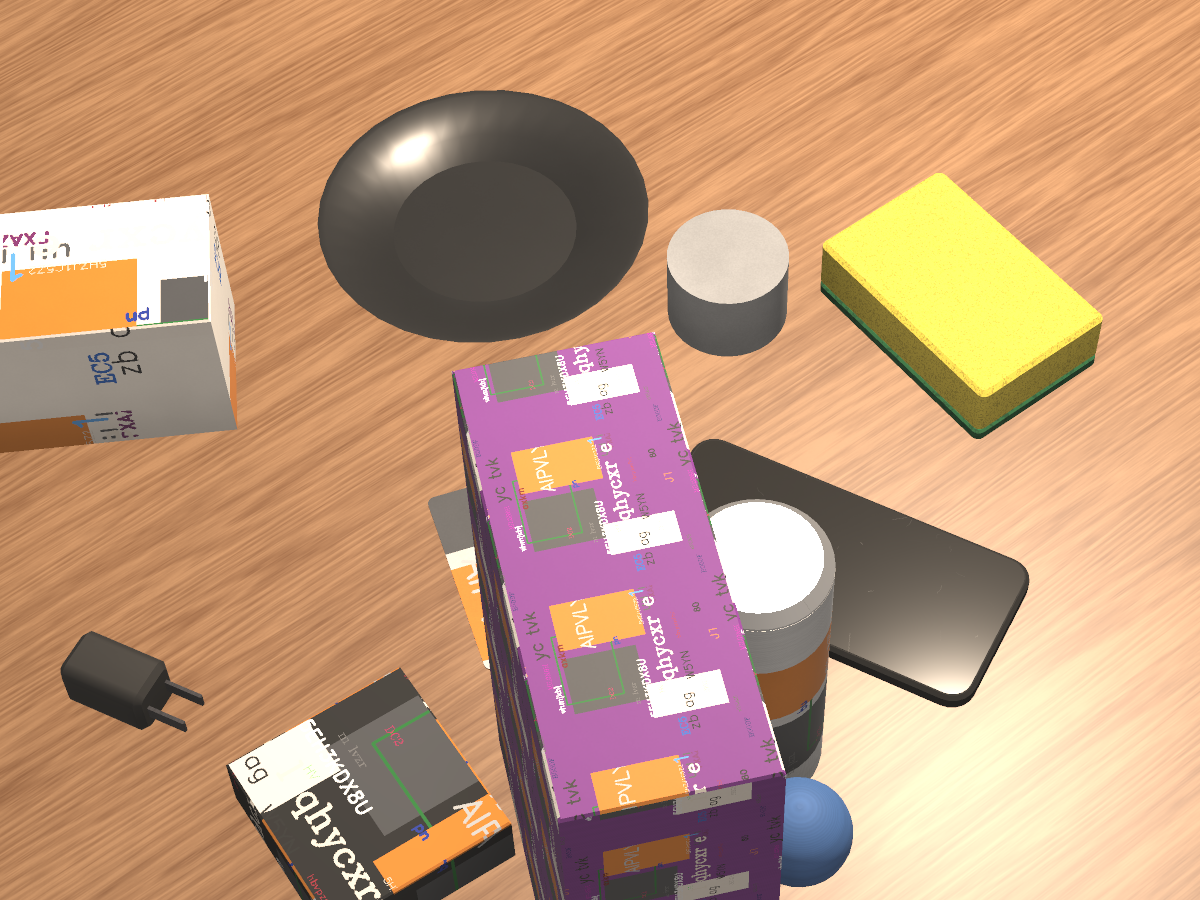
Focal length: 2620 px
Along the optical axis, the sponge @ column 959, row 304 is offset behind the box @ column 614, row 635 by 33 centimetres.
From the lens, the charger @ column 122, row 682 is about 100 centimetres away.
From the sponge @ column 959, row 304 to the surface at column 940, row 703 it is 17 centimetres.
